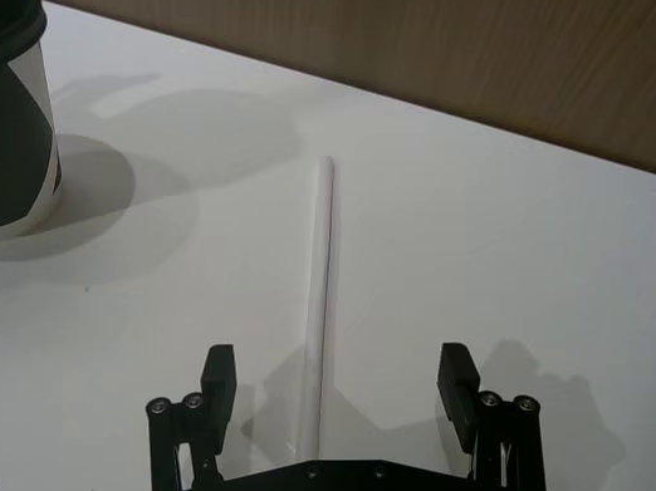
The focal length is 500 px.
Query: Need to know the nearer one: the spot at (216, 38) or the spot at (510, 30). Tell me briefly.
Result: Going with the spot at (510, 30).
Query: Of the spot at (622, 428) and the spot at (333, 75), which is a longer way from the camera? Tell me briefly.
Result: I think the spot at (333, 75).
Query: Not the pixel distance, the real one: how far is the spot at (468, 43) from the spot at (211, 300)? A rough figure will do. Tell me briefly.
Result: Approximately 207 mm.
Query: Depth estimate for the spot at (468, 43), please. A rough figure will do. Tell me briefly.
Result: Its depth is about 289 mm.
